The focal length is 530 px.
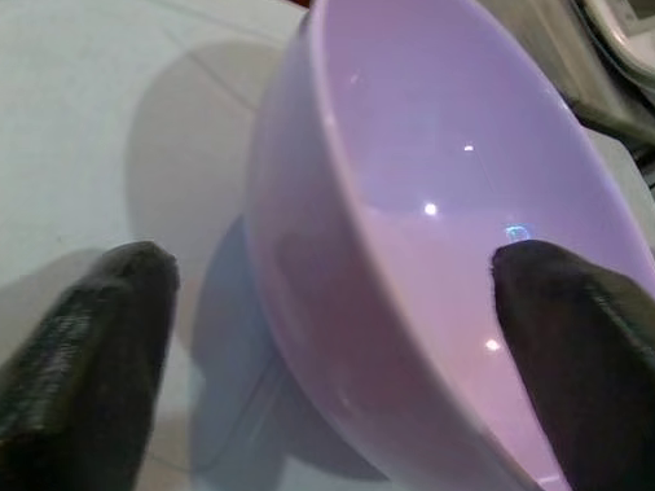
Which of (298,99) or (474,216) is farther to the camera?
(474,216)

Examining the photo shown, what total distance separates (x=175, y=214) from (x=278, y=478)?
71mm

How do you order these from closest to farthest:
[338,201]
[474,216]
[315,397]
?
[338,201]
[315,397]
[474,216]

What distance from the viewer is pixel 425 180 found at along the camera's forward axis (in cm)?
18.7

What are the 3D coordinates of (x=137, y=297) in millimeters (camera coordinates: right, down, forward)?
(-29, 8, 78)

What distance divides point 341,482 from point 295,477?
0.014 metres

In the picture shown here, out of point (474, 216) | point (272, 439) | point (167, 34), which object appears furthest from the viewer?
point (474, 216)

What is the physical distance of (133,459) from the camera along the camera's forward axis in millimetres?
77

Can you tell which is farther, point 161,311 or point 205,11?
point 205,11

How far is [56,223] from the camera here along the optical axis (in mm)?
114

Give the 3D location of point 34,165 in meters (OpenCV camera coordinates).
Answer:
(-0.067, -0.018, 0.116)

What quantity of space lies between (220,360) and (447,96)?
0.425 ft

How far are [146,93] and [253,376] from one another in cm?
8.4

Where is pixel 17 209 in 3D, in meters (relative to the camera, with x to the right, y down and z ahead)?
(-0.067, -0.008, 0.110)

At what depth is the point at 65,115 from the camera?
127mm

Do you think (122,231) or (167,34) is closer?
(122,231)

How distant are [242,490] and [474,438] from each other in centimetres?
6.0

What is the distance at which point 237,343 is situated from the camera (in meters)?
0.133

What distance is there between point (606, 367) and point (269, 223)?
61 mm

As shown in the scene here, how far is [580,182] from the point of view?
0.190 meters

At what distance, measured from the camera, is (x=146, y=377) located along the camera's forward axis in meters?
0.083

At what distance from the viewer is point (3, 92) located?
0.389 ft

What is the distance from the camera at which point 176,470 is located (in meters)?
0.112
